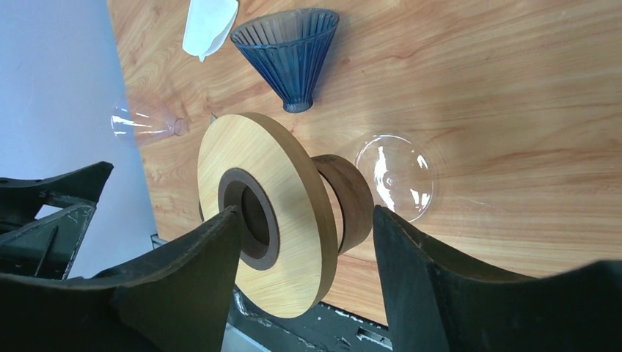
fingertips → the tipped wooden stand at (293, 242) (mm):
15
